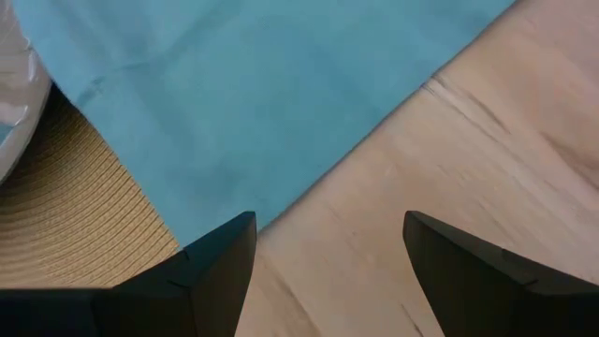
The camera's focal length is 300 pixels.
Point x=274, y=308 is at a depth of 152 mm.
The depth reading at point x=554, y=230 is 137 mm.
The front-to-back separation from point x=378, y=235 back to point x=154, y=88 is 26 mm.
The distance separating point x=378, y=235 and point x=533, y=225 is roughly 71 mm.
